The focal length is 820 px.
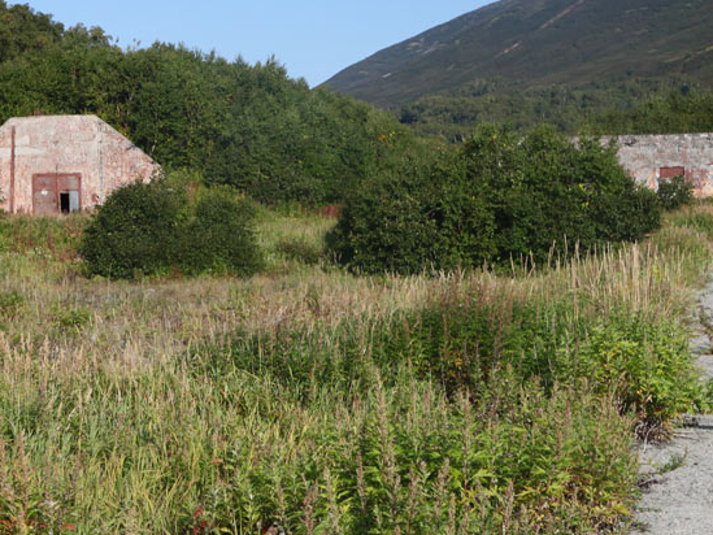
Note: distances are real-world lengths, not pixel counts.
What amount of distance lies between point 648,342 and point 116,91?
1145 inches

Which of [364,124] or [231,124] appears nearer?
[231,124]

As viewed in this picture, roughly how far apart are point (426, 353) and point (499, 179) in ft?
32.0

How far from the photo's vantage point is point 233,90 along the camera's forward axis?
36317 mm

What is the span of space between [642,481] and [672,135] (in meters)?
31.0

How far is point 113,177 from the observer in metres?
24.8

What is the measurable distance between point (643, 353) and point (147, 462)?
11.4ft

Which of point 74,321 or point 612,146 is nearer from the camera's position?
point 74,321

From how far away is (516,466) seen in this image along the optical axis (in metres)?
3.96

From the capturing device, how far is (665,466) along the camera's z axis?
15.8 feet

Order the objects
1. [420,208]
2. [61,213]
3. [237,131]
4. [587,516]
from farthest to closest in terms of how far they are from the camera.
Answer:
[237,131] > [61,213] > [420,208] > [587,516]

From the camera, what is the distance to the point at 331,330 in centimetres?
749

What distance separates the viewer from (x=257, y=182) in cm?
3119

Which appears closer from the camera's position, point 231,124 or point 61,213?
point 61,213

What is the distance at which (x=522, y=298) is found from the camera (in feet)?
26.7

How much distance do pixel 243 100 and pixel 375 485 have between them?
3443 cm

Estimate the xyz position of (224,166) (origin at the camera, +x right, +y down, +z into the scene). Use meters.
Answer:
(-4.97, -3.82, 31.29)

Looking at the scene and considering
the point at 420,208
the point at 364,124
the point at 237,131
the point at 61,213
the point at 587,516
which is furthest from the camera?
the point at 364,124

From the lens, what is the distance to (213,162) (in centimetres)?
3139

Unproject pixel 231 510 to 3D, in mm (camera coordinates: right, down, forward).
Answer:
(-549, 1079, 3794)

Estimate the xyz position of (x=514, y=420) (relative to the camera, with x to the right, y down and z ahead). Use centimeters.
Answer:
(97, 92, 501)

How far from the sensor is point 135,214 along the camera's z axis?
60.0ft

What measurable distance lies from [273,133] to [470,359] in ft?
89.2
